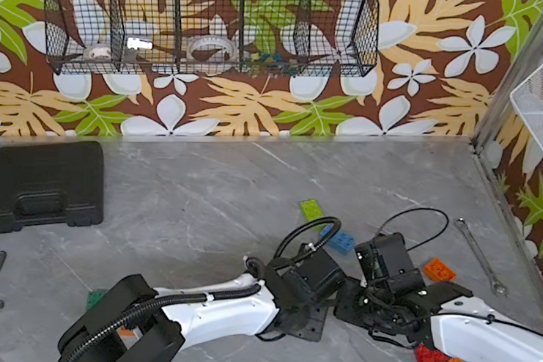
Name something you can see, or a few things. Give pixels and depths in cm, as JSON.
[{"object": "silver combination wrench", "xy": [460, 220], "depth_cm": 108.6}, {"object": "black plastic tool case", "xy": [17, 190], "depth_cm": 105.9}]
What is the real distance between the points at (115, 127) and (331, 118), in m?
0.498
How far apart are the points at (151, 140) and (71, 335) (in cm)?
76.0
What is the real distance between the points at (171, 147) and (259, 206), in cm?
26.2
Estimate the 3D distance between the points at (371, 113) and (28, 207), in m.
0.775
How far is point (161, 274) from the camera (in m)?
1.008
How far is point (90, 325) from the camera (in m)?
0.553
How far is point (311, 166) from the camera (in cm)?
119.4
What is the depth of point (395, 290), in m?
0.702
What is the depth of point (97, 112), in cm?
121.3
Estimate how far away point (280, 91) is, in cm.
116.6
